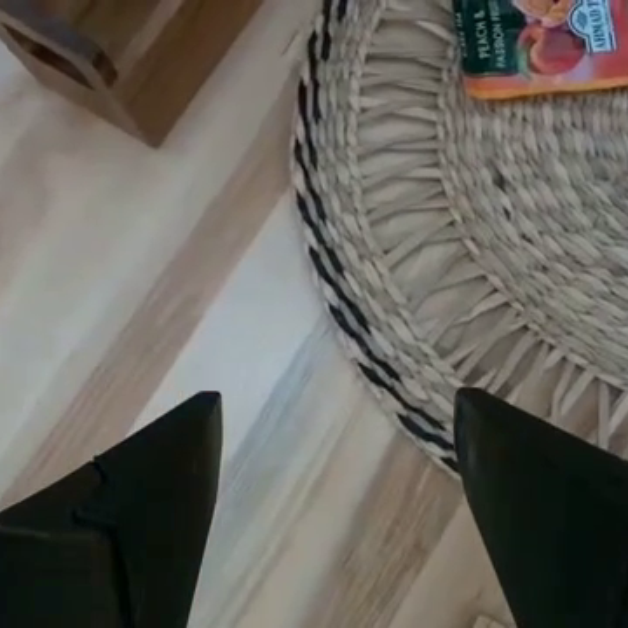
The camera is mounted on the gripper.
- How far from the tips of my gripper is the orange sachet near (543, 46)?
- 21.7 cm
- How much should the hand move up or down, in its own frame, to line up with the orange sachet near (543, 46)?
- up by 8.4 cm
